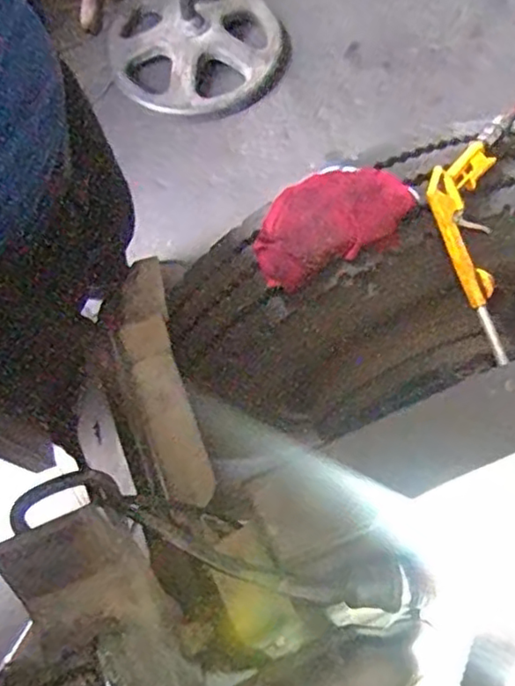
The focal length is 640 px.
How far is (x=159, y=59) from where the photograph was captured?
5.376 ft

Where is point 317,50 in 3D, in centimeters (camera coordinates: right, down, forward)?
(15.8, -76.5, 166.4)

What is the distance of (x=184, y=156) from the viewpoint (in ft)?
5.14

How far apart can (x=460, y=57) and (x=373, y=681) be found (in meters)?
1.58

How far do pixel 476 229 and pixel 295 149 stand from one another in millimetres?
957

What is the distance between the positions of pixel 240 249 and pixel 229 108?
0.98 meters

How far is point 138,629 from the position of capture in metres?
0.44

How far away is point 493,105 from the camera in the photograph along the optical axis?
4.941 feet

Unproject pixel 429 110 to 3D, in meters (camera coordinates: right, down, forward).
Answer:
(0.422, -0.572, 1.552)

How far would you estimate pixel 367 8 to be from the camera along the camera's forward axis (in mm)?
1745

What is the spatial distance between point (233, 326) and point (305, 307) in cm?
9.6

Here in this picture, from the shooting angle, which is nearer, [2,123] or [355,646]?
[355,646]

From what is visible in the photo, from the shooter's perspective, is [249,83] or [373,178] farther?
[249,83]

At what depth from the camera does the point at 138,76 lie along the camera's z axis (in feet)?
5.38

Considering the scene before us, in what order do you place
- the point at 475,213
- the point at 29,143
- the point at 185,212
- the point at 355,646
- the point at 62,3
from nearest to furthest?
the point at 355,646, the point at 62,3, the point at 29,143, the point at 475,213, the point at 185,212

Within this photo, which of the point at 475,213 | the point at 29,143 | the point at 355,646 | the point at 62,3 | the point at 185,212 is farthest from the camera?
the point at 185,212

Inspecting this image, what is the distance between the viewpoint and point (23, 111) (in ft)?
2.01

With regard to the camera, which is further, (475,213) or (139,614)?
(475,213)

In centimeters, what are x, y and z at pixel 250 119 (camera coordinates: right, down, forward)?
(-1.6, -55.9, 159.3)

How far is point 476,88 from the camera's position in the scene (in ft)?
5.03

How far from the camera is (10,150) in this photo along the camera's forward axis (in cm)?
63.1

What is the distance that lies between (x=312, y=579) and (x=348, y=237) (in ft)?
1.23

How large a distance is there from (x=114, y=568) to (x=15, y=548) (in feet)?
0.22
